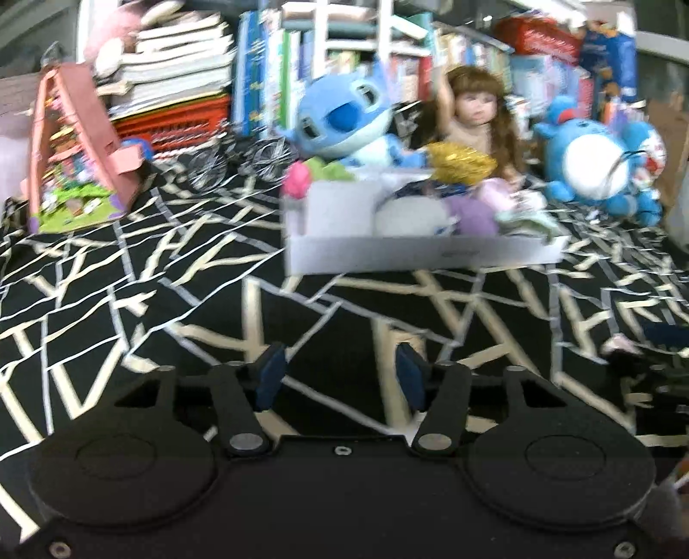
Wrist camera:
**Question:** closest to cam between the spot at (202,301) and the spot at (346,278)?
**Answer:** The spot at (202,301).

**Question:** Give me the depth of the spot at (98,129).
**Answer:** Approx. 316 millimeters.

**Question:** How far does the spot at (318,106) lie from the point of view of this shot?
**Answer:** Approx. 391 millimeters.

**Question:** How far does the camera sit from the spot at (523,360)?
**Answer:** Approx. 186 millimeters.

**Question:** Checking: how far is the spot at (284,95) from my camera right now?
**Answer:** Approx. 476 millimeters.

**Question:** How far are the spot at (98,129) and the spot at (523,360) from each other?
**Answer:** Approx. 542 millimeters.

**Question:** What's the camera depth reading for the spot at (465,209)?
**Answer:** Approx. 305 millimeters.

